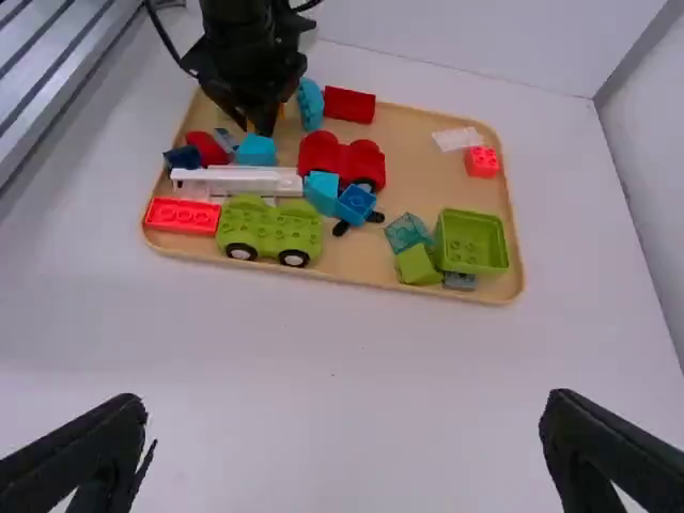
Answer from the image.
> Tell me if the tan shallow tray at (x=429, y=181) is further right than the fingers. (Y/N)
Y
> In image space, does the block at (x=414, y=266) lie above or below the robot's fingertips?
above
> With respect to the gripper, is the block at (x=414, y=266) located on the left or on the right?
right
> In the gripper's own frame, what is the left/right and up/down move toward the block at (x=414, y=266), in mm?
right by 65 / down by 105
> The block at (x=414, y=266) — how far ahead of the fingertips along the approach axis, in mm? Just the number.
285
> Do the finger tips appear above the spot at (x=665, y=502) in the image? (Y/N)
Y
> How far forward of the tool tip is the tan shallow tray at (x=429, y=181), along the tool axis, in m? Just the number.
0.411
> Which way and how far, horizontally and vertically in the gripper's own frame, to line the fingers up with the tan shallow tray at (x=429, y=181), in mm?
right by 97 / down by 56
